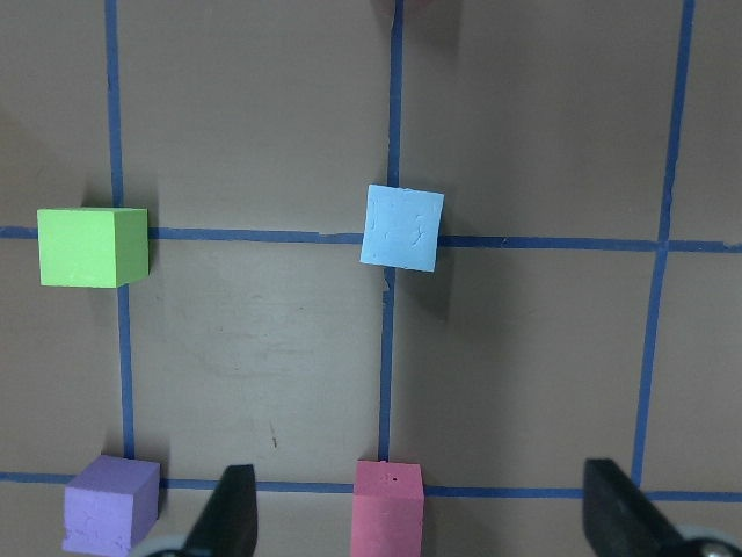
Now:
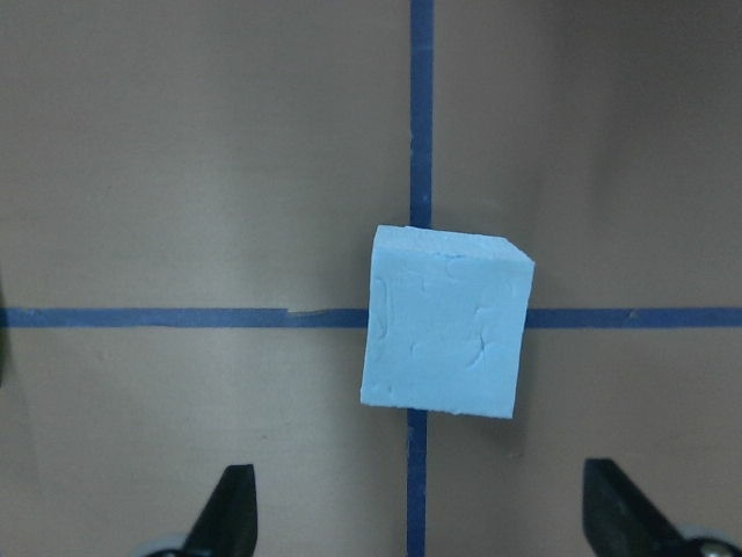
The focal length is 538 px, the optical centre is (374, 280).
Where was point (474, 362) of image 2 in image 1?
[416, 242]
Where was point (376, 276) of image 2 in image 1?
[370, 199]
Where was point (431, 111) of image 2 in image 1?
[399, 128]
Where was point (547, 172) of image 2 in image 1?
[458, 161]
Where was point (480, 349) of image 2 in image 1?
[418, 236]
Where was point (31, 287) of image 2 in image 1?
[177, 215]
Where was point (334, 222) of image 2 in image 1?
[347, 184]
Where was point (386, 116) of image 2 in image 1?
[376, 130]
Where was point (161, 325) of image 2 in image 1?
[248, 239]
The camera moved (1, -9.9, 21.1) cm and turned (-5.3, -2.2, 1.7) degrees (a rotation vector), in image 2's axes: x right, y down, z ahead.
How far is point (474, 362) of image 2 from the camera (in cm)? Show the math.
Same point in image 1: (416, 242)
Lens distortion: small
Without the rotation = (416, 242) rotated by (5.3, 2.2, -1.7) degrees = (436, 190)
Disparity in y = 190 - 362 = -172 px
Pixels from centre = 190 - 280 = -90 px
Depth = (focal length × move down - pixels from centre × move ahead) / disparity = (538 × (-9.9) - (-90) × 21.1) / (-172) = (-5326.2 - (-1899)) / (-172) = -3427.2 / (-172) = 19.9 cm
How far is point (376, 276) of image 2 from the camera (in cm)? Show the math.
Same point in image 1: (370, 199)
Lens distortion: small
Without the rotation = (370, 199) rotated by (5.3, 2.2, -1.7) degrees = (388, 147)
Disparity in y = 147 - 276 = -129 px
Pixels from centre = 147 - 280 = -133 px
Depth = (focal length × move down - pixels from centre × move ahead) / disparity = (538 × (-9.9) - (-133) × 21.1) / (-129) = (-5326.2 - (-2806.3)) / (-129) = -2519.9 / (-129) = 19.5 cm
